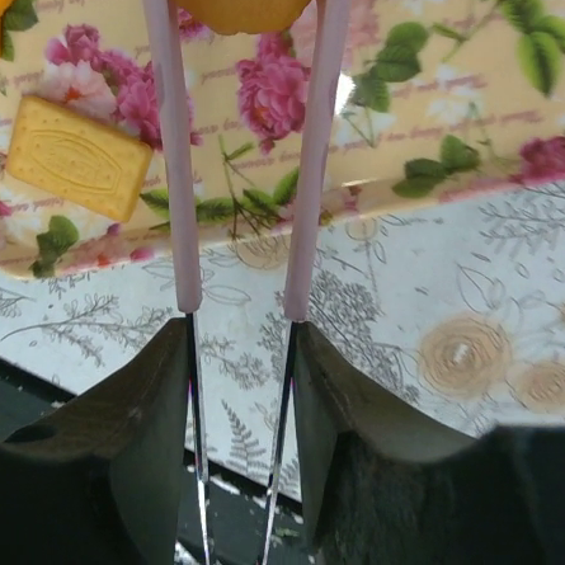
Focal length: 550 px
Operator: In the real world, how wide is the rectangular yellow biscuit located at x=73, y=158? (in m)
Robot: 0.035m
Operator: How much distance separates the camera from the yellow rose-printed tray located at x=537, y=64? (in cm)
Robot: 20.4cm
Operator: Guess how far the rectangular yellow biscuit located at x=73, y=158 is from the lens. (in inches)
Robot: 8.8in
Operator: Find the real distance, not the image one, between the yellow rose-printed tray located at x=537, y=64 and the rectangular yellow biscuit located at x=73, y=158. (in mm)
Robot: 184mm
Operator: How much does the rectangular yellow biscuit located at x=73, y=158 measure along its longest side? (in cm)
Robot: 5.6cm
